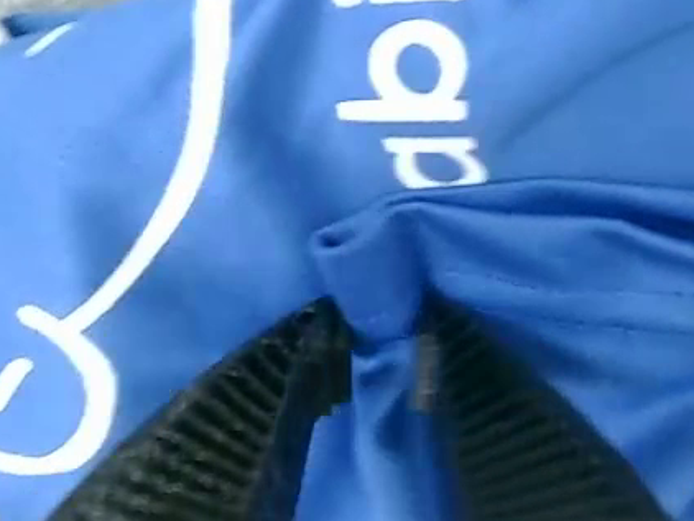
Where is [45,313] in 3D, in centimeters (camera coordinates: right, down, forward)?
(-5.4, 0.9, 14.0)

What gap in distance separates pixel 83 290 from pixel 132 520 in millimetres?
60

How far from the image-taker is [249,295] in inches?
5.30

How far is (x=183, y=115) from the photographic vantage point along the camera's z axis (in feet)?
0.411

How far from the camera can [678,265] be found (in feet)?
0.383

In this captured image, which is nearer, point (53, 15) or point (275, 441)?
point (275, 441)

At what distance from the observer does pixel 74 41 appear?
0.128 meters

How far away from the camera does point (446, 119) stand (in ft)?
0.389

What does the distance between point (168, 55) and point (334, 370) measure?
0.059m

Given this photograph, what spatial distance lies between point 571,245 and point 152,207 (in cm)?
7.1

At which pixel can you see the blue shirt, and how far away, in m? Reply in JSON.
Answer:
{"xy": [653, 51], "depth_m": 0.109}

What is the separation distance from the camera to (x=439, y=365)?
115mm

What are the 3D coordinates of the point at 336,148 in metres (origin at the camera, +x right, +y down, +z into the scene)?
(-0.002, -0.019, 0.125)

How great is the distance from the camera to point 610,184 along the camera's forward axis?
11.6cm

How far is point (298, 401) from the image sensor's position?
0.366 feet

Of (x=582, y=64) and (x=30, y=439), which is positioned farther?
(x=30, y=439)
